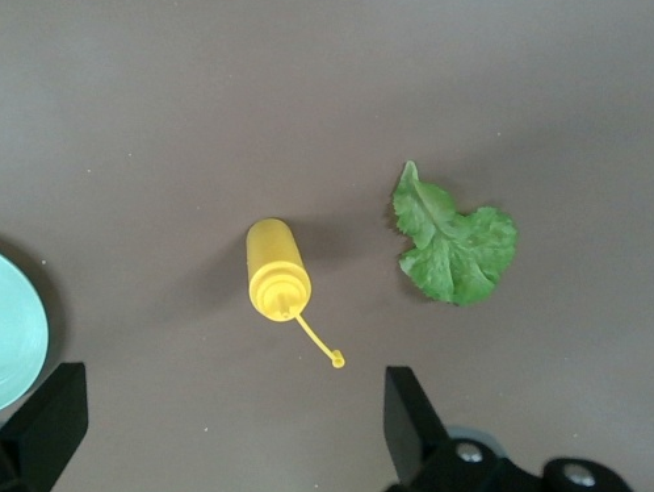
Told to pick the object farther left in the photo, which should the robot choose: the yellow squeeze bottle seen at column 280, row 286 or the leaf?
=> the yellow squeeze bottle
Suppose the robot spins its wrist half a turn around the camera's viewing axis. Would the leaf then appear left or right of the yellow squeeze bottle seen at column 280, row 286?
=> left
